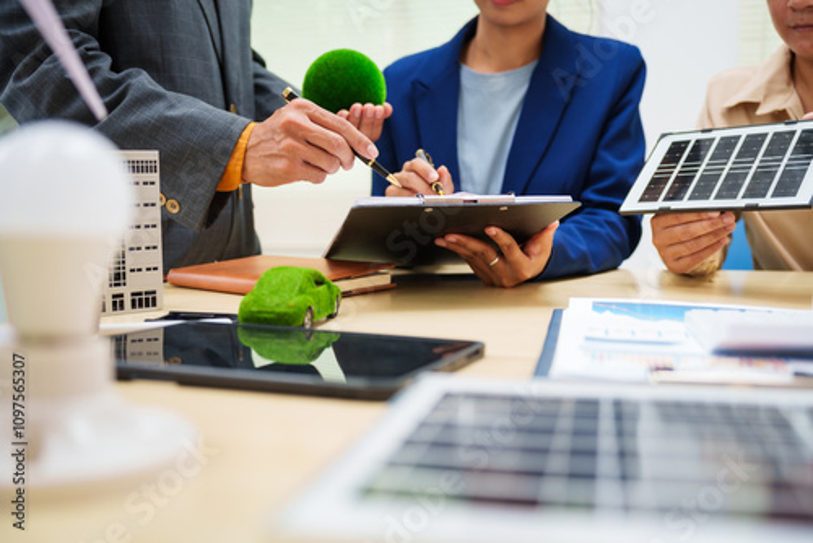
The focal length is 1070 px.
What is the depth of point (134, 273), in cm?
90.6
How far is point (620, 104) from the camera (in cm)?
131.8
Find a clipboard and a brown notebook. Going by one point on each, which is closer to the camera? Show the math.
Clipboard: pixel (436, 220), depth ≈ 95.8 cm
Brown notebook: pixel (260, 264), depth ≈ 109.0 cm
Comparison: 95.8 < 109.0
Closer: clipboard
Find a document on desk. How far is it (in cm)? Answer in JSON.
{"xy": [651, 347], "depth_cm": 74.7}
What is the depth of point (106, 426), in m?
0.558
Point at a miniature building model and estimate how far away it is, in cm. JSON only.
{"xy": [139, 244], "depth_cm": 90.9}
